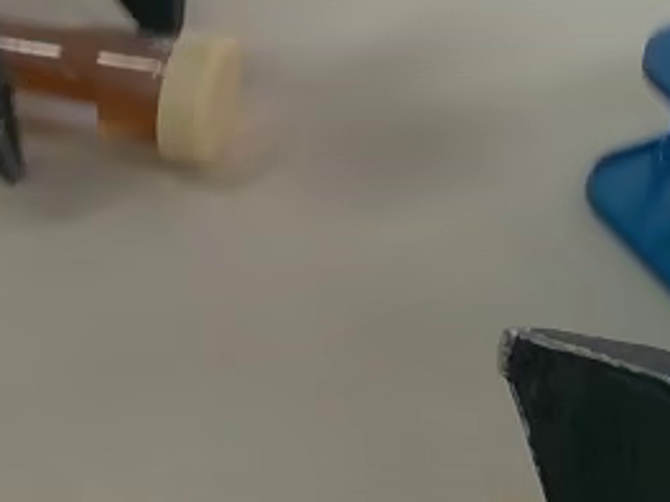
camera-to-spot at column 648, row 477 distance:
8 centimeters.
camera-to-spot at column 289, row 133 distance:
28 centimeters.
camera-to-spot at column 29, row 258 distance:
24 centimeters.
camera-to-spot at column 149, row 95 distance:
25 centimeters.
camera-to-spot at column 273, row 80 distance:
30 centimeters.
